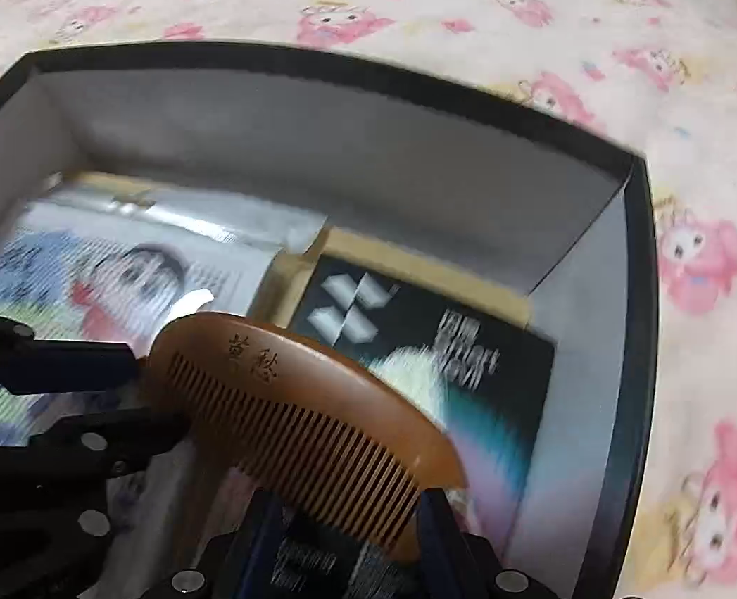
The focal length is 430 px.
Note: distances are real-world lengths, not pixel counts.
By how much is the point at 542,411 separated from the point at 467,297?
0.175ft

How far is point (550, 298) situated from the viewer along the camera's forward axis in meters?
0.190

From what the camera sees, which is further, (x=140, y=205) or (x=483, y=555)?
(x=140, y=205)

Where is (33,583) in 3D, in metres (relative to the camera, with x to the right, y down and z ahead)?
(-0.063, 0.049, 0.049)

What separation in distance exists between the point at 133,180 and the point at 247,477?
172 millimetres

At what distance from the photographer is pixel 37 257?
171mm

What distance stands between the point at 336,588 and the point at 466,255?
154 millimetres

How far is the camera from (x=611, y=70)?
318mm

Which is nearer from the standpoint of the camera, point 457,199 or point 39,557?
point 39,557

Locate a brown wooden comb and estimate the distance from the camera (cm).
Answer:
(303, 412), 12.3 cm

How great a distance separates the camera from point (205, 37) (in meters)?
0.307

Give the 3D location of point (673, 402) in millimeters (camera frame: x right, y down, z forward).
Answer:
(150, 42, 170)

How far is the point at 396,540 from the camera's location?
0.114 m

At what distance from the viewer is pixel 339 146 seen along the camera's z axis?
0.573ft

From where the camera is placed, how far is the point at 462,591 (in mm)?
68

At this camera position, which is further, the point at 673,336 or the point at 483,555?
the point at 673,336

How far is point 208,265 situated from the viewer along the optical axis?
16.8 centimetres

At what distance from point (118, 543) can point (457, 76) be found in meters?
0.343

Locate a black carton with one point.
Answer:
[424,334]
